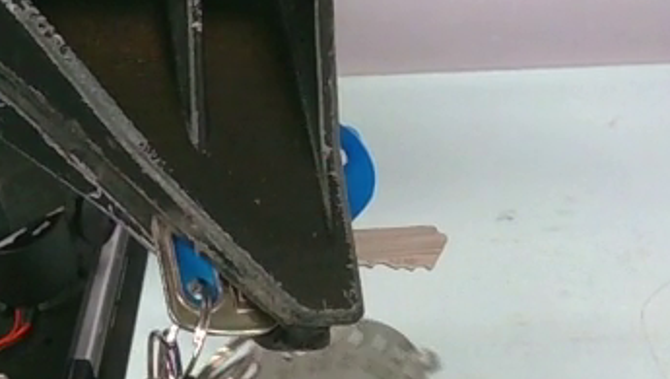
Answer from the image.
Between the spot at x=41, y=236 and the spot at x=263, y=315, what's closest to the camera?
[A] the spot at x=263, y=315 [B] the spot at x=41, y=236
[A]

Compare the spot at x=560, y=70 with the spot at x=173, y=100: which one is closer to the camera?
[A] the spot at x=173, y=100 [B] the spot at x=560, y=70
[A]

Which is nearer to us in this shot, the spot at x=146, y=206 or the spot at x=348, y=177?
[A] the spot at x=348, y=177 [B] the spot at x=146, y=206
[B]

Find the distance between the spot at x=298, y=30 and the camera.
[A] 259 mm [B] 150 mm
[B]

